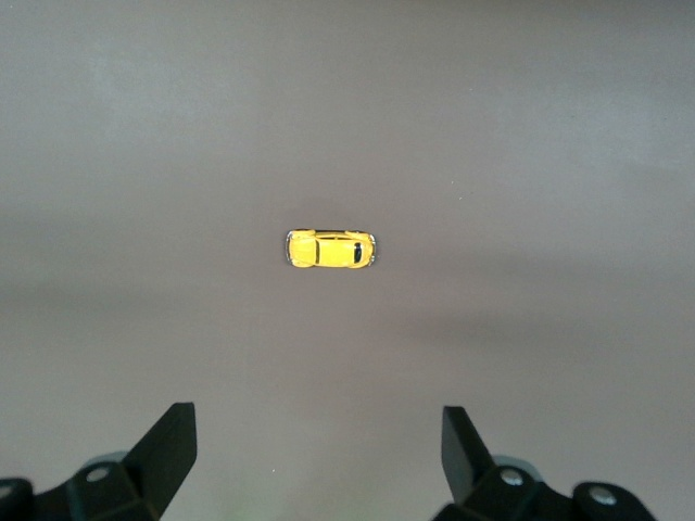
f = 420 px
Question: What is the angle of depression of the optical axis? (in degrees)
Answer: ~77°

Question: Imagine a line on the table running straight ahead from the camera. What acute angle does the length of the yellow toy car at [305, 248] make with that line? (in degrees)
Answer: ~90°

